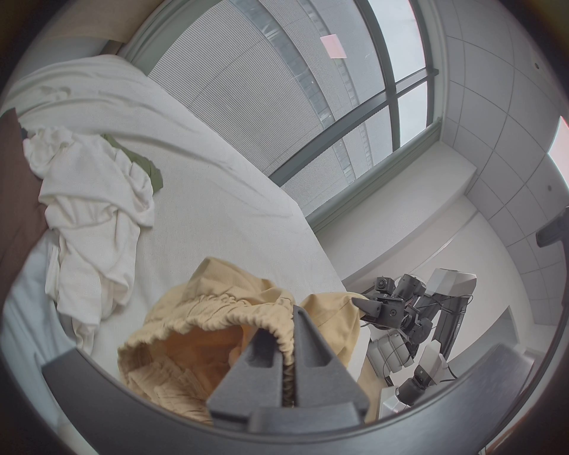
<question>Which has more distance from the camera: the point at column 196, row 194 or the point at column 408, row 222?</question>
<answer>Probably the point at column 408, row 222.</answer>
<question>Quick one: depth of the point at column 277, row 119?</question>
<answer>The point at column 277, row 119 sits about 1.09 meters away.</answer>
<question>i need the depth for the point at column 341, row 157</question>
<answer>The depth is 1.52 meters.</answer>
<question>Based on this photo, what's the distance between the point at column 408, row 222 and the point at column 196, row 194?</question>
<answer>~2.27 meters</answer>
